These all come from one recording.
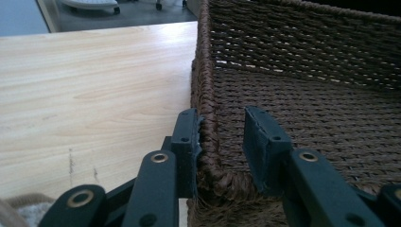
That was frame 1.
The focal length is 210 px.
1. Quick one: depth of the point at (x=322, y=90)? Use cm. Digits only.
32.2
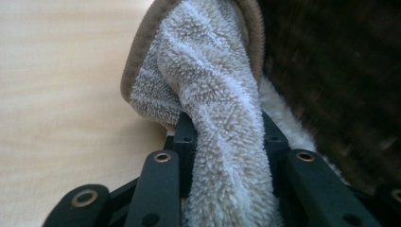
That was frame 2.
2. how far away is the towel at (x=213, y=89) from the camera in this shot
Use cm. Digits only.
8.7
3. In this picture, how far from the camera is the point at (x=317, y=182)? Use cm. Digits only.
6.0
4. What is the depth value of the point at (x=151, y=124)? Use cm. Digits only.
14.3
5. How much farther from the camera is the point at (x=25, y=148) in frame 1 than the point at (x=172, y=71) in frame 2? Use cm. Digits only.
11.3
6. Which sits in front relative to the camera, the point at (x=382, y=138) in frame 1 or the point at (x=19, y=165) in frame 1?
point at (x=19, y=165) in frame 1
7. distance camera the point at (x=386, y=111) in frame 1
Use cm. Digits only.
30.6
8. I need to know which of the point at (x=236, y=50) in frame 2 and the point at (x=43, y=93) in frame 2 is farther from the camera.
point at (x=43, y=93) in frame 2
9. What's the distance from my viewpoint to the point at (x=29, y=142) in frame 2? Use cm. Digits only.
11.8
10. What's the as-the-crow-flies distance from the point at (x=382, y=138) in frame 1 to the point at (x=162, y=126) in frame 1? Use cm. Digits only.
28.3
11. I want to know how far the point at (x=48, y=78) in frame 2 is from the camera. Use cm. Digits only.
14.8
